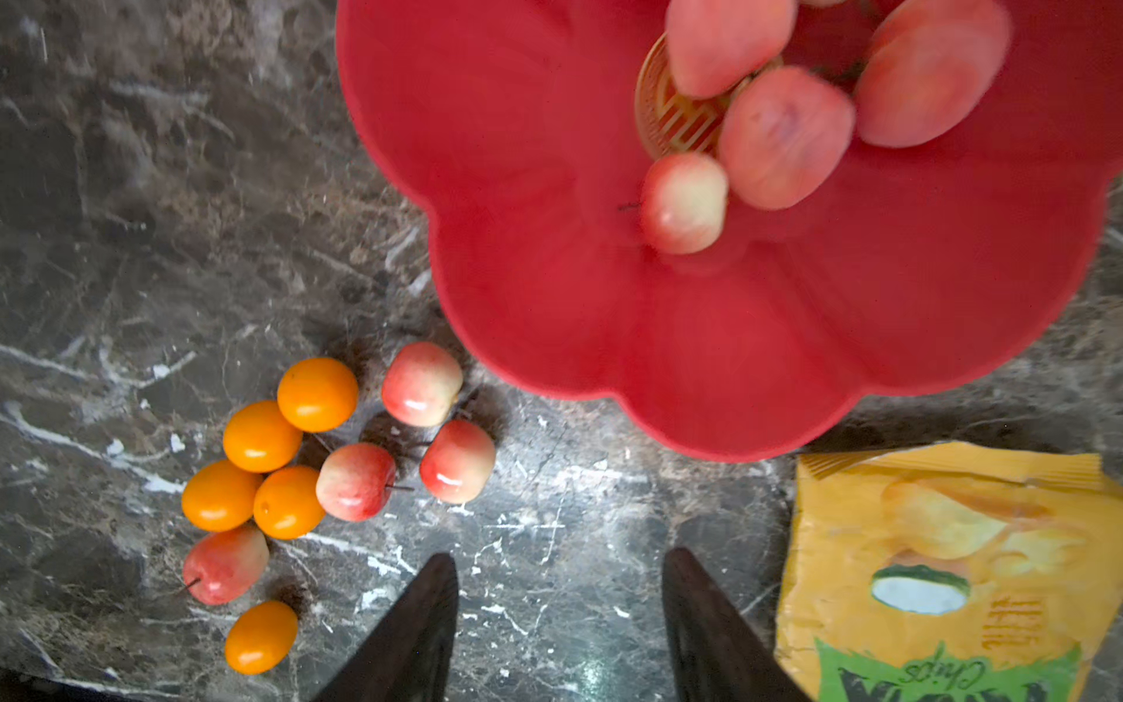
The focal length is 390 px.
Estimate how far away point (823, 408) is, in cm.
14.1
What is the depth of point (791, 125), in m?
0.130
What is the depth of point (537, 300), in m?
0.157
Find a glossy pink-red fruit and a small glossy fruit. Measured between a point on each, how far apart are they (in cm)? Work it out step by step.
Glossy pink-red fruit: pixel (357, 471), depth ≈ 18.3 cm
Small glossy fruit: pixel (263, 635), depth ≈ 21.6 cm
Gap in the image plane ≈ 11.6 cm
Depth gap = 21.6 - 18.3 = 3.3 cm
Total distance = √(gap in the image plane² + depth gap²) = √(11.6² + 3.3²) = 12.1 cm
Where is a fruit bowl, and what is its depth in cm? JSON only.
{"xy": [886, 288], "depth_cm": 15.1}
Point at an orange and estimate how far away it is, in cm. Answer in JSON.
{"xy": [317, 393], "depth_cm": 17.8}
